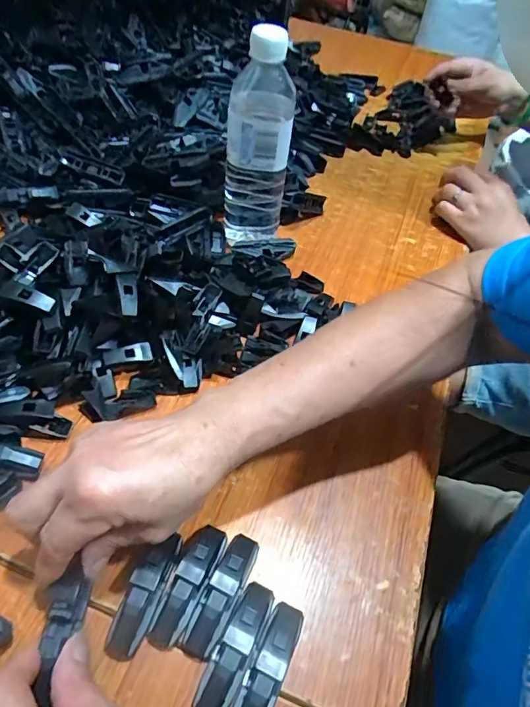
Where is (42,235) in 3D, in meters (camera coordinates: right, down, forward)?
(-0.214, -0.114, 0.449)

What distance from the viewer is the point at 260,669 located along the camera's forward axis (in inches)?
10.55

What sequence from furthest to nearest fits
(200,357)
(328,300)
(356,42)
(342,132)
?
(356,42), (342,132), (328,300), (200,357)

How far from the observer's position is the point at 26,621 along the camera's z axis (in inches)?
11.40

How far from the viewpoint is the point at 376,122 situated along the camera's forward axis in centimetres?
77.7

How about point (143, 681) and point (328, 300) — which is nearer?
point (143, 681)

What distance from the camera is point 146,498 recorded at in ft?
0.84

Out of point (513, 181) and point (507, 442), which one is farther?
point (513, 181)

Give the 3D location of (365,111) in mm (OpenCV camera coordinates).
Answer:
(174, -419, 805)

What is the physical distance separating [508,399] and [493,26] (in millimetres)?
2334

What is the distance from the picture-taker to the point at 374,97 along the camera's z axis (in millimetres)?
843

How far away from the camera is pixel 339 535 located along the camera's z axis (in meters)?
0.34

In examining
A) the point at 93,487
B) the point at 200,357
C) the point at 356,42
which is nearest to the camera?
the point at 93,487

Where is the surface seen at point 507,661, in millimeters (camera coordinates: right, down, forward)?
(135, 171, 259)

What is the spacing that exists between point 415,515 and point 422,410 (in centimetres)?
9.4

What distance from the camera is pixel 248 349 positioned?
0.44 m

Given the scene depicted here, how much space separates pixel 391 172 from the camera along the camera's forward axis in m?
0.70

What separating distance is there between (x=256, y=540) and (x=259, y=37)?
40.4cm

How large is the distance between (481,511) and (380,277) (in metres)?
0.27

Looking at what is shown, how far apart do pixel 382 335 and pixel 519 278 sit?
89 mm

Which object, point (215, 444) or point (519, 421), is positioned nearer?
point (215, 444)

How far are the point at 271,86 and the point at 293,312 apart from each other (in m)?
0.21

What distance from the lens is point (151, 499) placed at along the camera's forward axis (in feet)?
0.85
